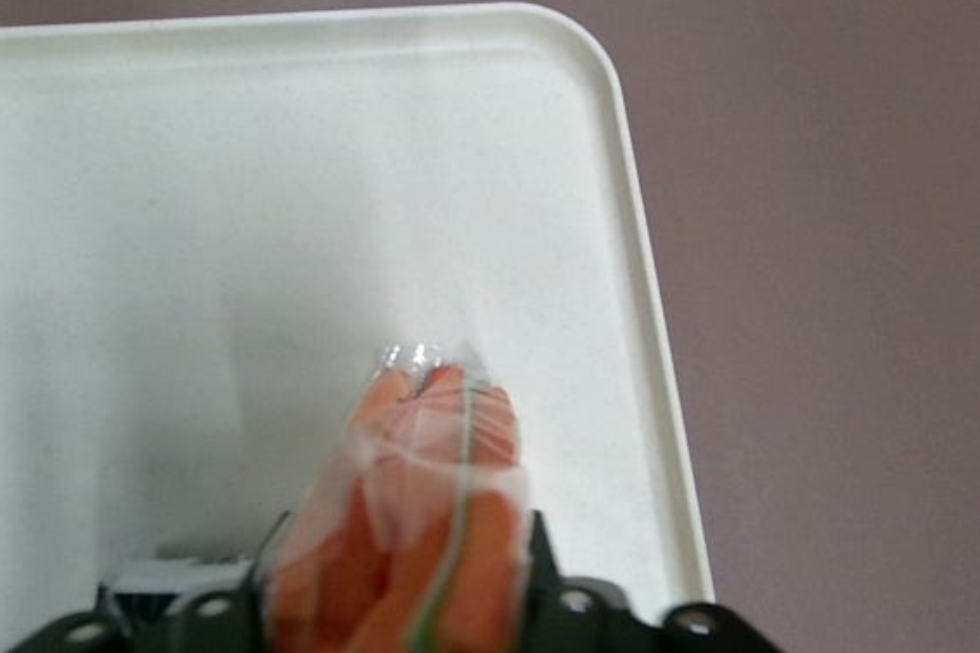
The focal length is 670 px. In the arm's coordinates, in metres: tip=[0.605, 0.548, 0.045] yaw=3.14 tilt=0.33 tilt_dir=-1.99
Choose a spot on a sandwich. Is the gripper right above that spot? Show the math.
Sandwich: at (411, 525)
Where the gripper would land: (417, 538)
Gap right in the image ≈ -0.003 m
Gap up in the image ≈ 0.009 m
Image right, in the arm's axes = (cos(yaw), sin(yaw)) = (cos(3.14), sin(3.14)) = (-1.000, 0.002)
Image up, in the arm's axes = (-sin(yaw), cos(yaw)) = (-0.002, -1.000)
Move = gap right · image right + gap up · image up = -0.003 · (-1.000, 0.002) + 0.009 · (-0.002, -1.000) = (0.003, -0.009) m
Target = tip + move = (0.605, 0.548) + (0.003, -0.009) = (0.608, 0.539) m
Distance to move = √(0.003² + (-0.009)²) = 0.009 m
Lined up (within 0.02 m)? 0.009 < 0.02, so yes
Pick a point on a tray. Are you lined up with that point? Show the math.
Tray: at (158, 239)
Where the gripper would land: (417, 538)
Gap right in the image ≈ -0.076 m
Gap up in the image ≈ 0.085 m
Image right, in the arm's axes = (cos(yaw), sin(yaw)) = (cos(3.14), sin(3.14)) = (-1.000, 0.002)
Image up, in the arm's axes = (-sin(yaw), cos(yaw)) = (-0.002, -1.000)
Move = gap right · image right + gap up · image up = -0.076 · (-1.000, 0.002) + 0.085 · (-0.002, -1.000) = (0.076, -0.085) m
Target = tip + move = (0.605, 0.548) + (0.076, -0.085) = (0.681, 0.463) m
Distance to move = √(0.076² + (-0.085)²) = 0.114 m
Lined up (within 0.02 m)? 0.114 ≥ 0.02, so no
